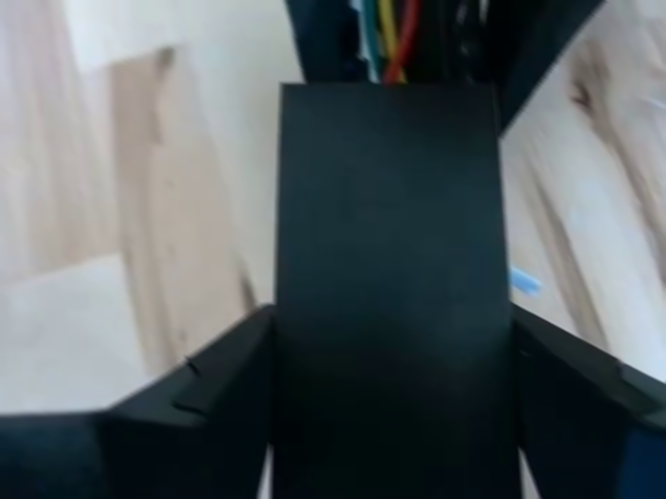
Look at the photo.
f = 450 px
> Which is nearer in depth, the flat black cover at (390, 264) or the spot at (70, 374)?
The flat black cover at (390, 264).
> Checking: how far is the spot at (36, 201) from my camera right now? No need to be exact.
~17 cm.
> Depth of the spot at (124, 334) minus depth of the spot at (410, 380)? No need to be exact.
~8 cm.
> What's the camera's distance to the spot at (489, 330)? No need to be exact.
~9 cm.
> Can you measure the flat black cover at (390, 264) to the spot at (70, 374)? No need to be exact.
~13 cm.
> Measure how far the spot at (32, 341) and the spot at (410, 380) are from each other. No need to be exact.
~15 cm.
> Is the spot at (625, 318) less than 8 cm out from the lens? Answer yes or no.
No.
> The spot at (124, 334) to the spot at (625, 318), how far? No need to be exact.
~17 cm.
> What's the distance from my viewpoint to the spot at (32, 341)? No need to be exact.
~16 cm.
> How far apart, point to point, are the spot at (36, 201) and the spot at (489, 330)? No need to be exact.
~17 cm.
